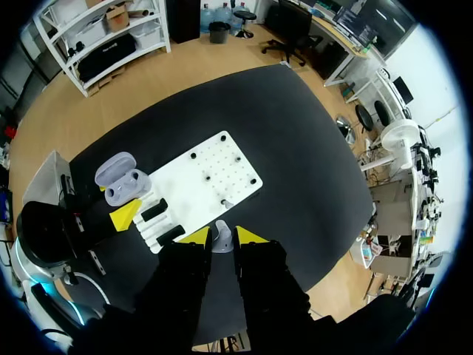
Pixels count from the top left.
Quick check: width of the white board? Tell me briefly.
Best guess: 15.7 centimeters.
Range to the white board? Answer in a sentence.
It's about 34.4 centimeters away.
